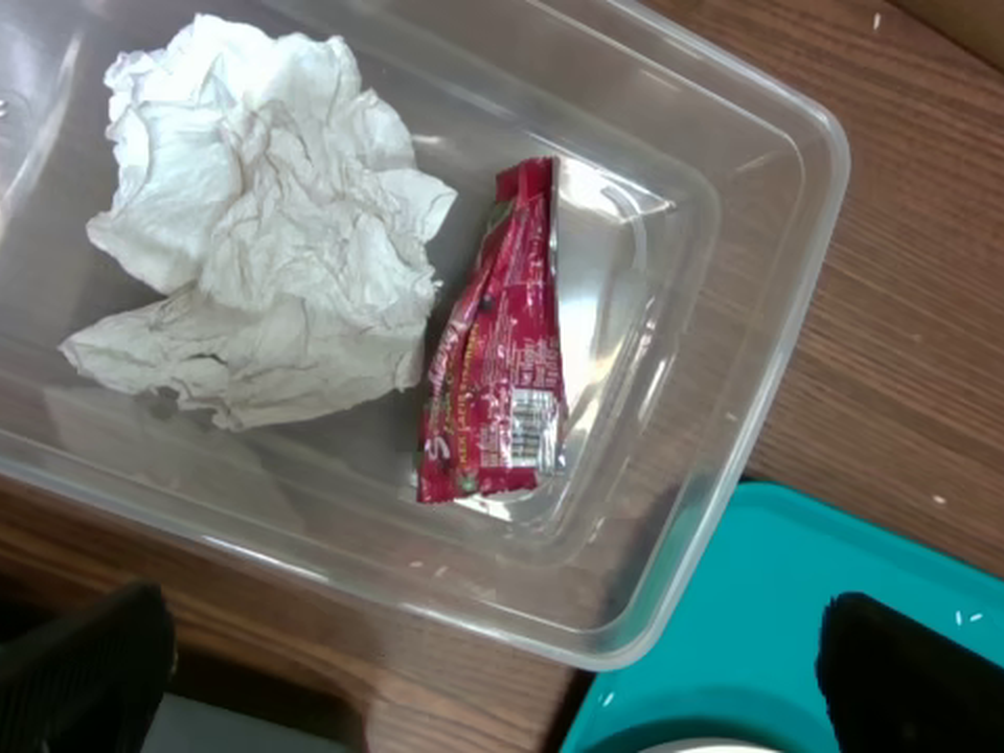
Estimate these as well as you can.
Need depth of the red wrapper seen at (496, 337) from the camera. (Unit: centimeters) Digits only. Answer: 26.3
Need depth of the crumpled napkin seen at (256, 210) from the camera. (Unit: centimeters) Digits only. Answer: 24.4
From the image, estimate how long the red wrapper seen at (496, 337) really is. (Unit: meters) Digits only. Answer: 0.130
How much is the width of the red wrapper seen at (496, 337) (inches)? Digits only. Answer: 1.8
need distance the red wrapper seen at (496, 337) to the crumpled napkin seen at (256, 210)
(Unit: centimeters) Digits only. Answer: 9.9
